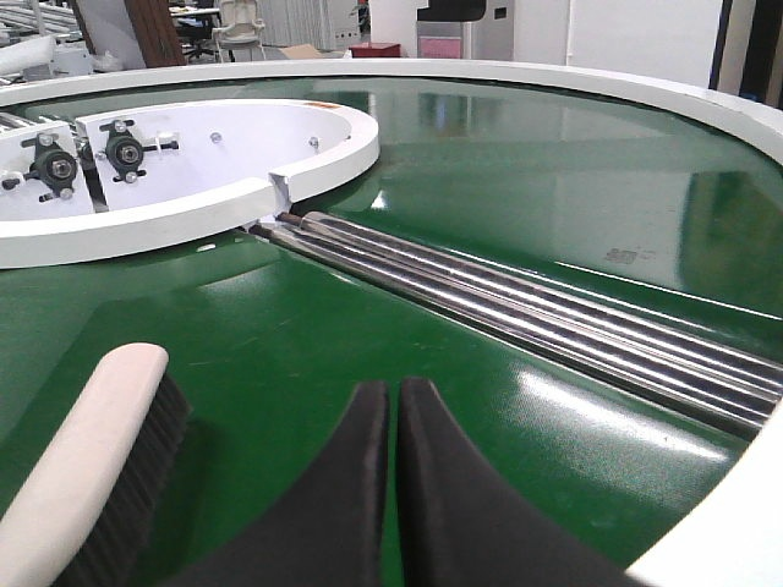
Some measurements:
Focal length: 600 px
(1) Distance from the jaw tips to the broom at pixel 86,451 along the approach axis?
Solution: 11.8 cm
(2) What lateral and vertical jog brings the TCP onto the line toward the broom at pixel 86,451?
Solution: Left by 13.0 cm and down by 9.3 cm
